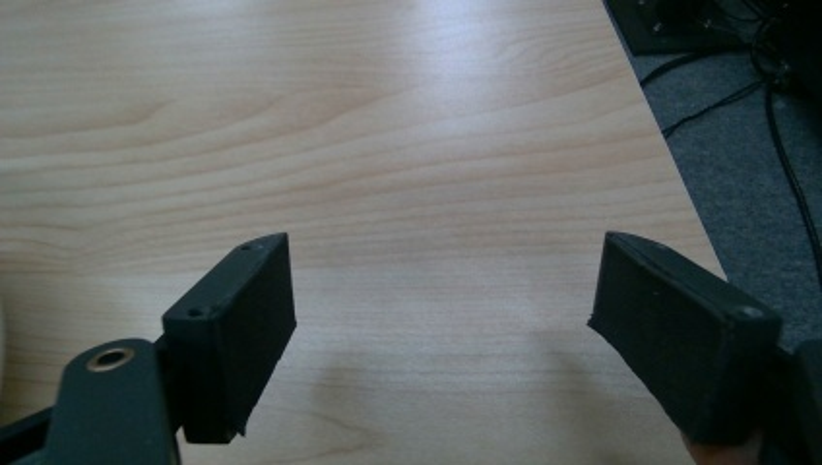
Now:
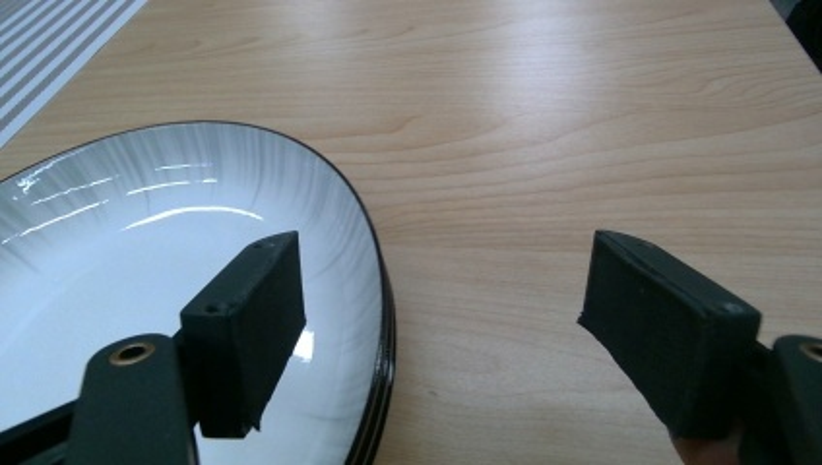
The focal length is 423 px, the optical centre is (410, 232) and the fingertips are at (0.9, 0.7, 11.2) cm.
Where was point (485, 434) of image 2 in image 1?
out of view
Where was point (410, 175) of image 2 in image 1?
[141, 179]
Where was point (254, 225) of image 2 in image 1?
out of view
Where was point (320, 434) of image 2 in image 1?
out of view
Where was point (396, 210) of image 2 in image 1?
[112, 227]
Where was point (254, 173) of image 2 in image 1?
out of view
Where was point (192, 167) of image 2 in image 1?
out of view
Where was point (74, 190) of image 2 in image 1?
out of view
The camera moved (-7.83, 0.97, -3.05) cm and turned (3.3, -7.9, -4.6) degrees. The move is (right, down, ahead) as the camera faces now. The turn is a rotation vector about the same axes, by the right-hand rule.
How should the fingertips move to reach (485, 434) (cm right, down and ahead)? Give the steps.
In image 1: out of view, so can't triangulate
Estimated depth ≈ 13.3 cm
Right of the camera = (x - centre x) * depth / focal length = (485 - 410) * 13.3 / 423 = 2.4 cm
Down from the camera = (y - centre y) * depth / focal length = (434 - 232) * 13.3 / 423 = 6.4 cm
From the fingertips = (right, down, depth) - fingertips = (2.4, 6.4, 13.3) - (0.9, 0.7, 11.2) = (1.5, 5.7, 2.1) cm
Is that point where the fingertips would close? no
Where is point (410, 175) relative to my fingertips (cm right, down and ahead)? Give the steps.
In image 1: (141, 179)
Lens distortion: small
With the camera's turn undone = (141, 179) rotated by (-3.3, 7.9, 4.6) degrees = (222, 189)
Disparity in x = 222 - 410 = -188 px
Pixels from centre = 222 - 410 = -188 px
Depth = (focal length * move right - pixels from centre * move ahead) / disparity = (423 * (-7.83) - (-188) * (-3.05)) / (-188) = (-3312.09 - 573.4) / (-188) = -3885.49 / (-188) = 20.7 cm
Right of the camera = (x - centre x) * depth / focal length = (410 - 410) * 20.7 / 423 = 0.0 cm
Down from the camera = (y - centre y) * depth / focal length = (175 - 232) * 20.7 / 423 = -2.8 cm
From the fingertips = (right, down, depth) - fingertips = (0.0, -2.8, 20.7) - (0.9, 0.7, 11.2) = (-0.9, -3.5, 9.5) cm
Is that point where the fingertips would close? no
